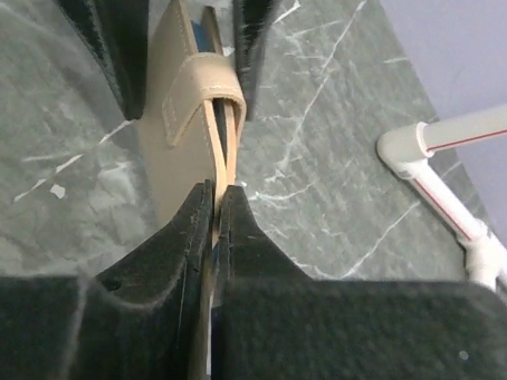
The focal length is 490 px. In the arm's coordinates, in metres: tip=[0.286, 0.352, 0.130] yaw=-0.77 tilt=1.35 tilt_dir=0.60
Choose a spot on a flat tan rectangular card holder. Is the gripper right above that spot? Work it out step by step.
Flat tan rectangular card holder: at (171, 60)
Going straight down, the gripper lands at: (60, 247)
Offset right in the image ≈ -0.002 m
Offset up in the image ≈ 0.061 m
Image right, in the arm's axes = (cos(yaw), sin(yaw)) = (cos(-0.77), sin(-0.77)) = (0.718, -0.696)
Image up, in the arm's axes = (-sin(yaw), cos(yaw)) = (0.696, 0.718)
Move = offset right × image right + offset up × image up = -0.002 × (0.718, -0.696) + 0.061 × (0.696, 0.718) = (0.041, 0.045) m
New position = tip + move = (0.286, 0.352) + (0.041, 0.045) = (0.327, 0.397) m
Distance to move = √(0.041² + 0.045²) = 0.061 m
Lined up (within 0.02 m)? 0.061 ≥ 0.02, so no
